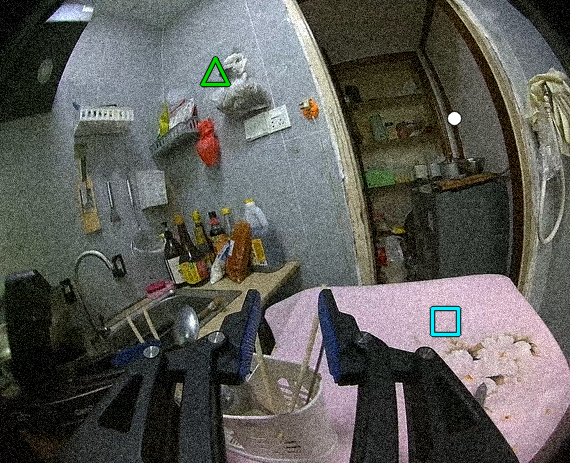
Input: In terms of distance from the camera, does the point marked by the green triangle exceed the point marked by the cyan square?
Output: yep
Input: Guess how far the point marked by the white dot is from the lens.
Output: 112 centimetres
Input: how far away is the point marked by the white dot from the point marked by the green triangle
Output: 167 centimetres
